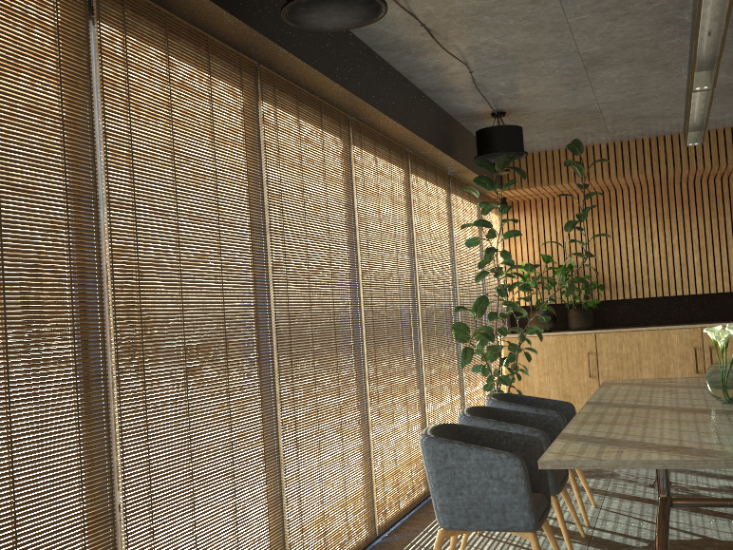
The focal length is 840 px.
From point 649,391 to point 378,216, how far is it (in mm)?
2412

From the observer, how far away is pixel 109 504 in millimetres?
3254

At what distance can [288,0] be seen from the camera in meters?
4.00

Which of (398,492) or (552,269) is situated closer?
(398,492)

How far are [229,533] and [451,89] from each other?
14.6 ft

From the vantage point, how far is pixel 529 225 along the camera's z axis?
11.4m

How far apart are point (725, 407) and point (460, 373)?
4013 mm

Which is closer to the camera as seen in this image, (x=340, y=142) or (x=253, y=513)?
(x=253, y=513)

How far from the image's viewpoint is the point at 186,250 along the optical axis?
3.91 metres

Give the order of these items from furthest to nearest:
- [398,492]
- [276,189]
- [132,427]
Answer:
[398,492], [276,189], [132,427]

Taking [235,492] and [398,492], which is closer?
[235,492]

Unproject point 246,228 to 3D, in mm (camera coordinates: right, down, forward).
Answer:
(-639, -247, 4483)

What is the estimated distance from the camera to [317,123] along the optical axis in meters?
5.56

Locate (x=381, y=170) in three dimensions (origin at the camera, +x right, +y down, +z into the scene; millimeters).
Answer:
(117, -833, 6737)

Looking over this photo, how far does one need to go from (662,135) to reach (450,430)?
6118 millimetres

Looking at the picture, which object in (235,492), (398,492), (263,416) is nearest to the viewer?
(235,492)

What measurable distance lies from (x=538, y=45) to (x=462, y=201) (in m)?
3.38

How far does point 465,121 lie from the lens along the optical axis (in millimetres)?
8399

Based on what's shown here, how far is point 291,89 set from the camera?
5189 millimetres

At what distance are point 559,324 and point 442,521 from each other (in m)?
7.24

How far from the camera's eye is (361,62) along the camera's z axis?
5.74 meters

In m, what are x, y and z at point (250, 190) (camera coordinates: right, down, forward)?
(-0.63, -0.46, 4.56)

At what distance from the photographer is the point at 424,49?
6076 millimetres
